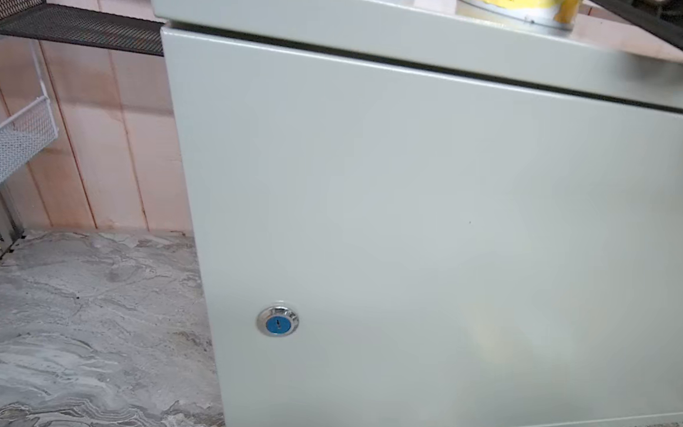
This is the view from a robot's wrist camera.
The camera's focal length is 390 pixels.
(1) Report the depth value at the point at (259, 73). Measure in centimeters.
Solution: 19.2
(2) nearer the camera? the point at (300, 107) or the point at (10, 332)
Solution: point at (300, 107)
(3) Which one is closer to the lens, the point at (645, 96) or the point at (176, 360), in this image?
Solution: point at (645, 96)
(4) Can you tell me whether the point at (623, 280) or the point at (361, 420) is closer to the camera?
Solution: point at (623, 280)
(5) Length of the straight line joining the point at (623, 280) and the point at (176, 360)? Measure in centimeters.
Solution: 44.0
